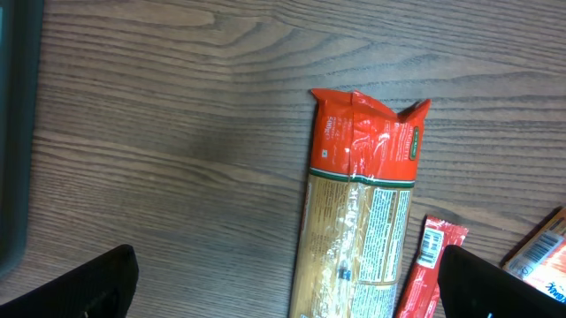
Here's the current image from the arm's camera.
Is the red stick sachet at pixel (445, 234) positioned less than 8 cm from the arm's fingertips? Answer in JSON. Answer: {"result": false}
